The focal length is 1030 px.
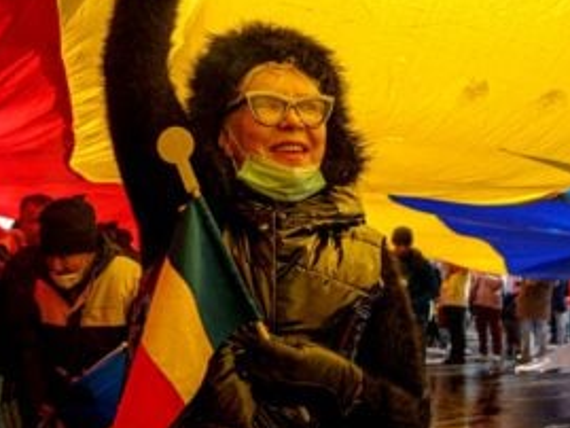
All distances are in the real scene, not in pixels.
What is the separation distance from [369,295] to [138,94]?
60cm

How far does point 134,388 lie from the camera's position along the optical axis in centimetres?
176

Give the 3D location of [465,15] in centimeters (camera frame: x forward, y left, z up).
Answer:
(303, -52, 58)

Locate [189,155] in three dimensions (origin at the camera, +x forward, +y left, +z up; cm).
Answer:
(203, 19, 12)

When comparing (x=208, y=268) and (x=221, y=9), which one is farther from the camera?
(x=221, y=9)

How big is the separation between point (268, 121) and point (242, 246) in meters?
0.27

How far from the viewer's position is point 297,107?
2092mm

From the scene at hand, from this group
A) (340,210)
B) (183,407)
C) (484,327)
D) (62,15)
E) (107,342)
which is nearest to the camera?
(183,407)

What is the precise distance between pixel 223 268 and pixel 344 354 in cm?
35

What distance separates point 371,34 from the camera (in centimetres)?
321

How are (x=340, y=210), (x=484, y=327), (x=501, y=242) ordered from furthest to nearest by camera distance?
(x=484, y=327)
(x=501, y=242)
(x=340, y=210)

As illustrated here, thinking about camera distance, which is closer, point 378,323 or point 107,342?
point 378,323

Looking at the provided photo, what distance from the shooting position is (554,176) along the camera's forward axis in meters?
4.44

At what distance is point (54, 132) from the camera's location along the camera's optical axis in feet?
13.7

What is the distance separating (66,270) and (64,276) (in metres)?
0.03

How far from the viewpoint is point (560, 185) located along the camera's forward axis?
467 centimetres

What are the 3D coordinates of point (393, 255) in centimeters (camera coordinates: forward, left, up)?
(215, -22, -8)

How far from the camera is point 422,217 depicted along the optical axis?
769 cm

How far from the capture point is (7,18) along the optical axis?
2722mm

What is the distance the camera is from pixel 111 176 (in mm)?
5412

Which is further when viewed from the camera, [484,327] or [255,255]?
[484,327]

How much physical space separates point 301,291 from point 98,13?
1.45 meters

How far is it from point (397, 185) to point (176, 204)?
9.82 ft
